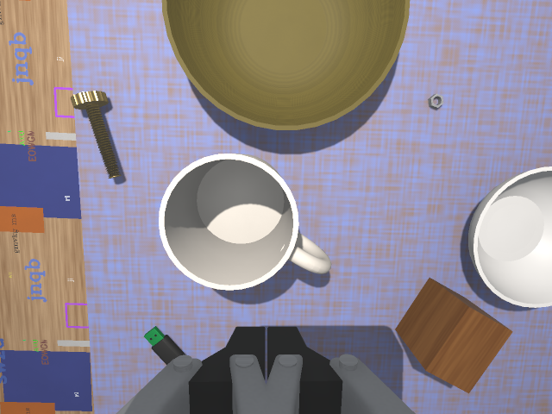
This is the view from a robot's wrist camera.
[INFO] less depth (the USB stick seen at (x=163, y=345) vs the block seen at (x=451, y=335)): The block.
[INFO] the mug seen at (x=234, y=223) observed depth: 276 millimetres.
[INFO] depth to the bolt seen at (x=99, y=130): 249 millimetres.
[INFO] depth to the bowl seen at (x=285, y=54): 257 millimetres.
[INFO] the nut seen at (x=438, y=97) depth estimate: 267 millimetres.
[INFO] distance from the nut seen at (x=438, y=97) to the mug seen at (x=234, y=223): 193 millimetres.
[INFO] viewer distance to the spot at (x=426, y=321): 268 millimetres.
